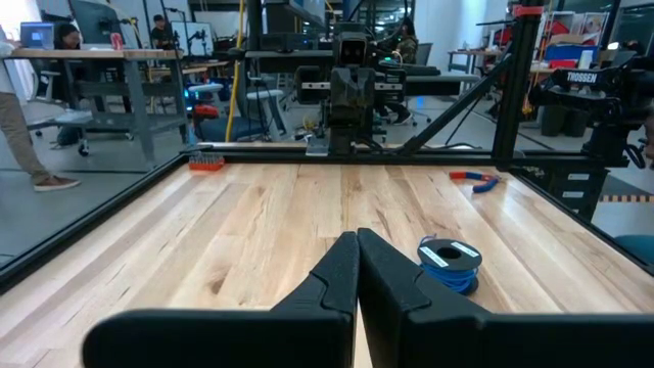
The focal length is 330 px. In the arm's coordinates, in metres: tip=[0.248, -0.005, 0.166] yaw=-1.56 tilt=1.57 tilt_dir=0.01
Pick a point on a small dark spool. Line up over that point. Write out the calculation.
Small dark spool: at (462, 262)
Going straight down, the gripper lands: below the picture
Offset right in the picture ≈ 0.127 m
Offset up in the picture ≈ 0.205 m
Picture right, in the arm's axes = (cos(yaw), sin(yaw)) = (cos(-1.56), sin(-1.56)) = (0.011, -1.000)
Picture up, in the arm's axes = (-sin(yaw), cos(yaw)) = (1.000, 0.011)
Move = offset right × picture right + offset up × picture up = 0.127 × (0.011, -1.000) + 0.205 × (1.000, 0.011) = (0.206, -0.125) m
Target = tip + move = (0.248, -0.005) + (0.206, -0.125) = (0.454, -0.130) m
Length of the move = √(0.206² + (-0.125)²) = 0.241 m
Already lined up (within 0.02 m)? 0.241 ≥ 0.02, so no
